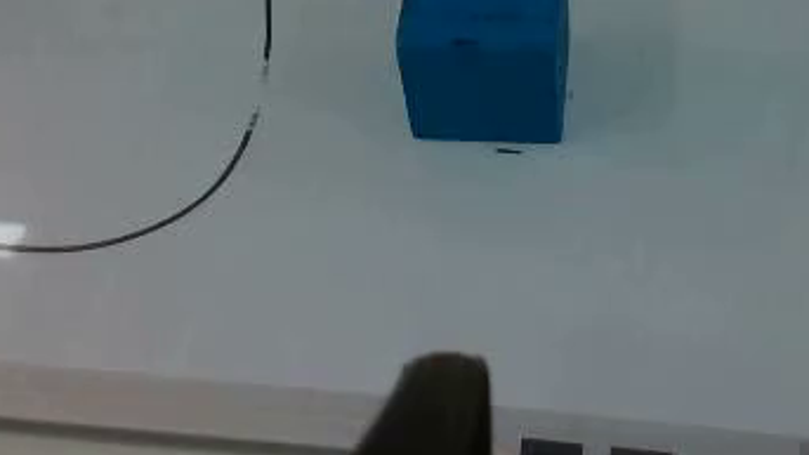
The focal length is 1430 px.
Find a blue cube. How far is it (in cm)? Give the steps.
Position in the image: (484, 27)
Endpoints: (397, 35), (567, 39)
Size in the image = √((567 - 397)² + (39 - 35)²) = 170 px
Actual size ≈ 5.1 cm
Depth = focal length · actual size / size in the image = 1430 · 5.1 / 170 = 42.9 cm
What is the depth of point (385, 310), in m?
0.43
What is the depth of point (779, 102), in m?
0.47
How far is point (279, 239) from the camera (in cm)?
44.6
